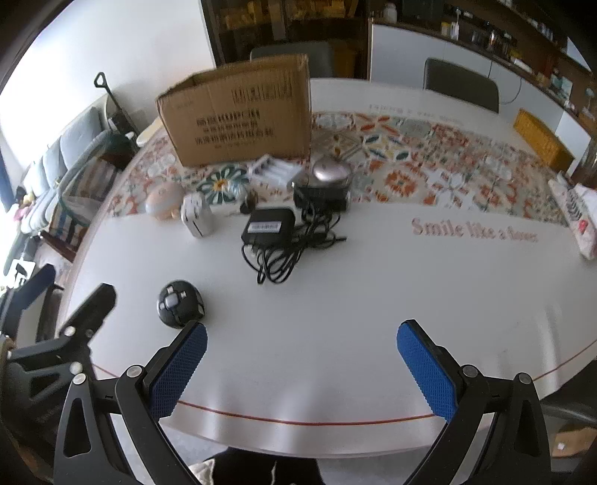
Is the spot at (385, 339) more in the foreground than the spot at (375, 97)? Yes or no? Yes
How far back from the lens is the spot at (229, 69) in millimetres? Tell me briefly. About 308 mm from the camera.
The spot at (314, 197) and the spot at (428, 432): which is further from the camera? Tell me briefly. The spot at (314, 197) is the farther one.
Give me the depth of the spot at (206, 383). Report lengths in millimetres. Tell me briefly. The spot at (206, 383) sits about 191 mm away.
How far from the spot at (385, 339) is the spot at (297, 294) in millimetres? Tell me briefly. Straight line: 101 mm.
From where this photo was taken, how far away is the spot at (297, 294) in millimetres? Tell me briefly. Maybe 234 mm.
